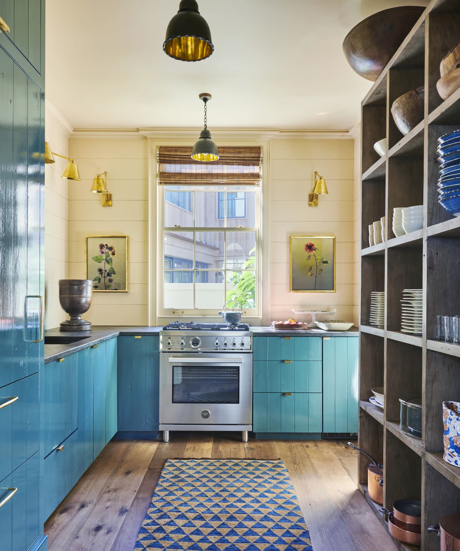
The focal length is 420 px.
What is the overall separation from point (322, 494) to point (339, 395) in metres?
1.08

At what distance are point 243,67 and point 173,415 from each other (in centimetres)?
279

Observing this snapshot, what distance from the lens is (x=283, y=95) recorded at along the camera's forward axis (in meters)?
3.50

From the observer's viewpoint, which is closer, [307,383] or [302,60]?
[302,60]

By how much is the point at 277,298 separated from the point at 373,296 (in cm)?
168

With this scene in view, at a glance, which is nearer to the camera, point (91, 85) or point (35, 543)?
point (35, 543)

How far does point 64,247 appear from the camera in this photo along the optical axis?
4.18 metres

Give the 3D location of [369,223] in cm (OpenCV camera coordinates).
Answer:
(88, -33, 268)

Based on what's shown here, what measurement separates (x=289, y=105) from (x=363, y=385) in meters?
2.43

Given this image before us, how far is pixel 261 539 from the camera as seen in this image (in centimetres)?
215

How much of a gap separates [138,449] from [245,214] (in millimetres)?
2392

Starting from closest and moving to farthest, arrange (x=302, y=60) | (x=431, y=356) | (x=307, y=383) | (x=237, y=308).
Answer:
(x=431, y=356)
(x=302, y=60)
(x=307, y=383)
(x=237, y=308)

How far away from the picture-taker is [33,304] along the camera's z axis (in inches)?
69.7

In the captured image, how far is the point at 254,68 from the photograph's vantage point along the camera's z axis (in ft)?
10.0

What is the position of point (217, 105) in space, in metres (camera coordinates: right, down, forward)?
(-0.10, -1.48, 3.69)

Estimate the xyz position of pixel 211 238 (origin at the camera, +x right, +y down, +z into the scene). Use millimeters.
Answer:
(-190, -374, 4336)

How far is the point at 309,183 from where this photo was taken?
168 inches

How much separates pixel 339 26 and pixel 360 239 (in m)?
1.29

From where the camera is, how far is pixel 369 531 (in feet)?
7.32

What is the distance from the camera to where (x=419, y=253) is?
227 cm

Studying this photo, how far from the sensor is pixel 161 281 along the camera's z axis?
426 centimetres

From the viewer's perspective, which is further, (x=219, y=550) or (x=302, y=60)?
(x=302, y=60)

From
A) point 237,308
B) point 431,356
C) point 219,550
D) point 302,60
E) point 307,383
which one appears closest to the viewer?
point 431,356
